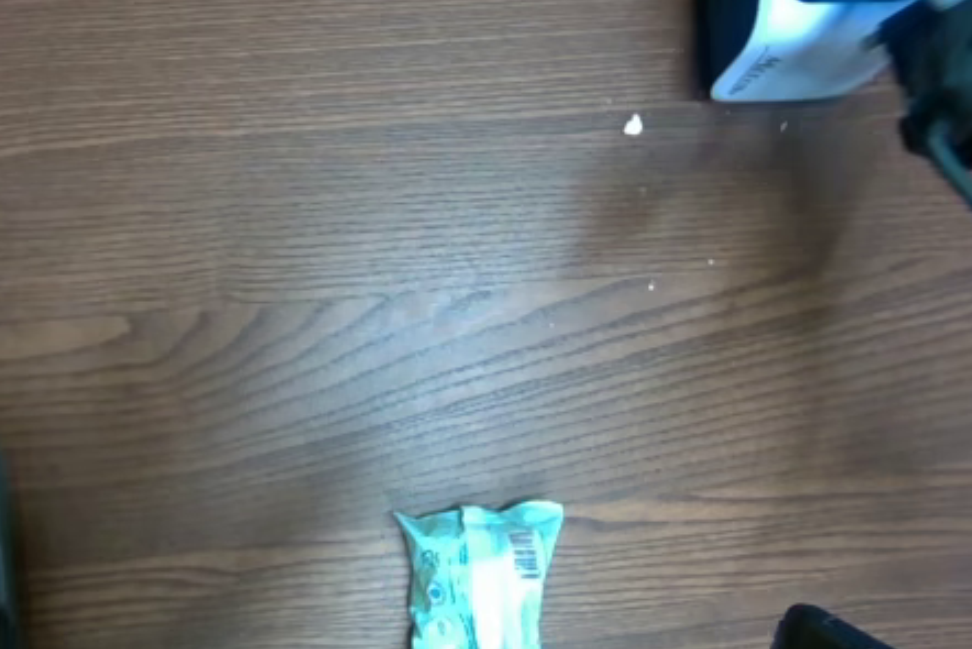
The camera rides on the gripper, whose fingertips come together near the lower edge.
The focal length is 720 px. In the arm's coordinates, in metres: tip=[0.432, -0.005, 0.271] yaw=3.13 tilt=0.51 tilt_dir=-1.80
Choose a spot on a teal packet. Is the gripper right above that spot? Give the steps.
Teal packet: pixel (480, 551)
Spot straight below the gripper: (319, 476)
Error right in the picture ≈ 0.079 m
Error up in the picture ≈ -0.035 m
Picture right, in the arm's axes = (cos(yaw), sin(yaw)) = (cos(3.13), sin(3.13)) = (-1.000, 0.012)
Picture up, in the arm's axes = (-sin(yaw), cos(yaw)) = (-0.012, -1.000)
Move = error right · picture right + error up · picture up = 0.079 · (-1.000, 0.012) + (-0.035) · (-0.012, -1.000) = (-0.079, 0.036) m
Goal = tip + move = (0.432, -0.005) + (-0.079, 0.036) = (0.353, 0.031) m
Length of the move = √((-0.079)² + 0.036²) = 0.087 m
Lined up (within 0.02 m)? 0.087 ≥ 0.02, so no
